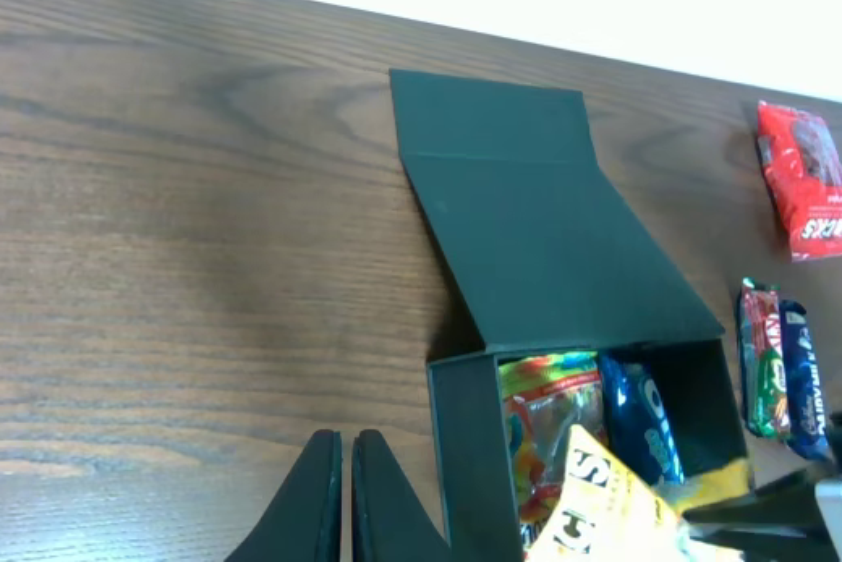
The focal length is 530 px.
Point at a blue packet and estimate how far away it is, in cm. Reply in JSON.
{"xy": [640, 425], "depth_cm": 38.3}
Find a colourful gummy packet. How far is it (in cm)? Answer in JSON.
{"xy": [544, 417], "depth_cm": 36.9}
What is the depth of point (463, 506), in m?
0.339
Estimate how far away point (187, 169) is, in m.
0.362
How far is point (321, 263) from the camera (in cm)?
37.7
